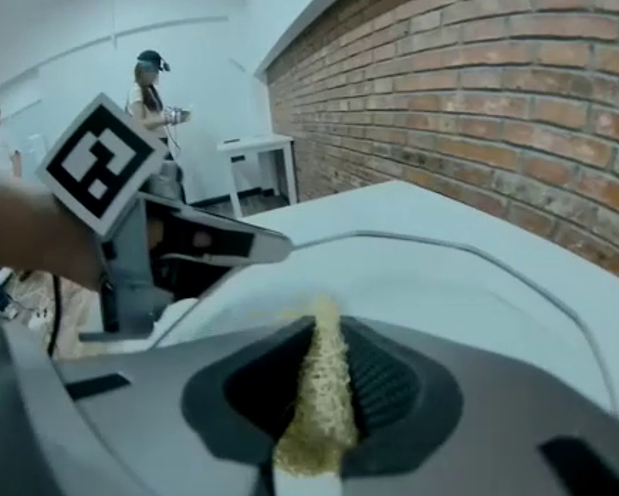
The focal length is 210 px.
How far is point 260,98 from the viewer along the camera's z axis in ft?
6.385

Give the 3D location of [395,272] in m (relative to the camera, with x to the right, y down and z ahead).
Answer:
(0.109, 0.033, 0.264)

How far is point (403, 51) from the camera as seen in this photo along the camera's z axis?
17.60 inches

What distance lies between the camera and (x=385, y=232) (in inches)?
13.37

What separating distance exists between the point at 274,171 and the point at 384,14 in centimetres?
211.3

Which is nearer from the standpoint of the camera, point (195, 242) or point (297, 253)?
point (195, 242)

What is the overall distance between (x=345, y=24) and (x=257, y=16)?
1.224 m

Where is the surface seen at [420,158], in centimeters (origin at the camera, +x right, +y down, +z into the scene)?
(34.3, -26.7, 56.6)

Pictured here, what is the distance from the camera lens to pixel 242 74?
1803 millimetres

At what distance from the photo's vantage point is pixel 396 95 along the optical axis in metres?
0.550

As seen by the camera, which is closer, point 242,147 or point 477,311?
point 477,311

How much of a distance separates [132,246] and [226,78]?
256.8 cm

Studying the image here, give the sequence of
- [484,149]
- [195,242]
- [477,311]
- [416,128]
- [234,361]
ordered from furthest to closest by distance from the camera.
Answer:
1. [416,128]
2. [484,149]
3. [477,311]
4. [195,242]
5. [234,361]

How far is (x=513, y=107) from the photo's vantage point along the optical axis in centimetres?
27.3

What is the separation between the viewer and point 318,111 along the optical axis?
106.1 centimetres

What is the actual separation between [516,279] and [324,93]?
1.141m

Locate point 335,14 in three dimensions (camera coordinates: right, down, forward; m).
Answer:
(0.096, -1.020, 0.611)

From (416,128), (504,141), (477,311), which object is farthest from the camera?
(416,128)

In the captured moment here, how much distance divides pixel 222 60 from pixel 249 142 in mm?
1189

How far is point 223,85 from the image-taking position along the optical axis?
1825mm

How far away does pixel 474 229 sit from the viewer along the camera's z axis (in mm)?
312

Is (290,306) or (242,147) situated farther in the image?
(242,147)

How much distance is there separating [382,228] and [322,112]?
0.975m
